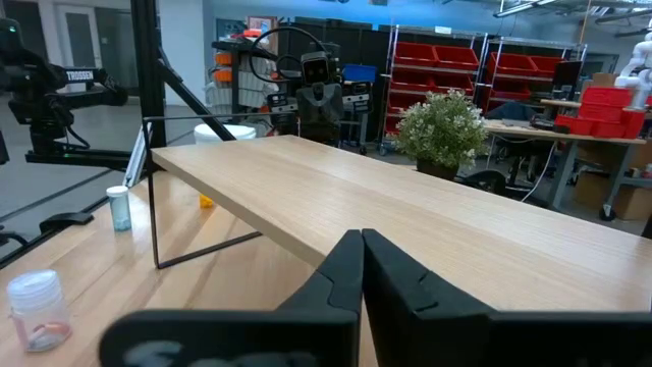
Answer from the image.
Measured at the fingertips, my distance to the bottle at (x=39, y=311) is 29.8 centimetres.
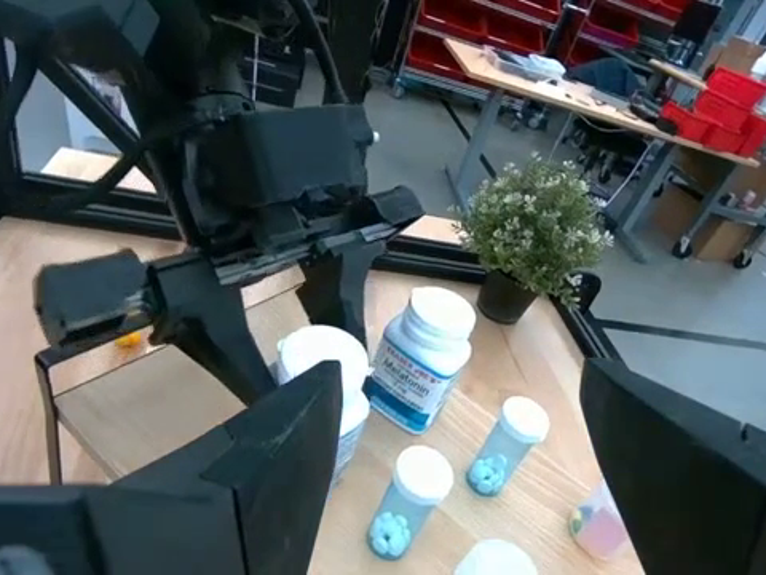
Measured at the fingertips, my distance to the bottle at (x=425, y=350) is 17.9 centimetres.
